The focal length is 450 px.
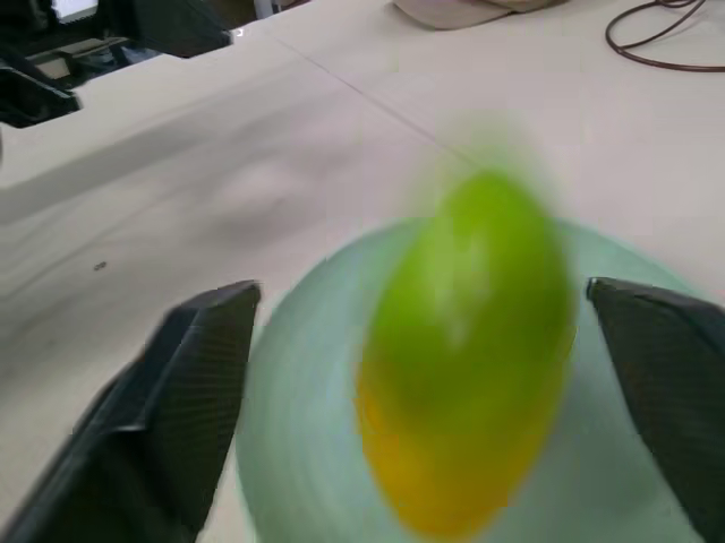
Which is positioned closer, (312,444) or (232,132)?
(312,444)

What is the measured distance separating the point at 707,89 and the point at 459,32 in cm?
24.2

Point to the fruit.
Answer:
(467, 341)

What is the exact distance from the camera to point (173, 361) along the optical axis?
6.5 centimetres

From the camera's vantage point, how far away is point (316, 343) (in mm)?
220

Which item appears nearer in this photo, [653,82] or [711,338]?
[711,338]

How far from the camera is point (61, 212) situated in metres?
0.365

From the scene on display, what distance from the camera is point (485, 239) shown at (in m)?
0.112

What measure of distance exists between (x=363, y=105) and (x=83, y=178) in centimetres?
25.8

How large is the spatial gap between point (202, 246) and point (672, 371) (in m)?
0.288

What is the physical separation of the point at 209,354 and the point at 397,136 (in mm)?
311

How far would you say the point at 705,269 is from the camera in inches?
8.19

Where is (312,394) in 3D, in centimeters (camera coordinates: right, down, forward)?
(-2.0, 5.7, 20.5)

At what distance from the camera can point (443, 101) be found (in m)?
0.376

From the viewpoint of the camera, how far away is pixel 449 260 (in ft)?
0.367

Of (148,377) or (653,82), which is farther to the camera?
(653,82)

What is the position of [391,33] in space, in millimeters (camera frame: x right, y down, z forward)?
(40, -270, 503)

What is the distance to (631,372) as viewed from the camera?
0.086 m
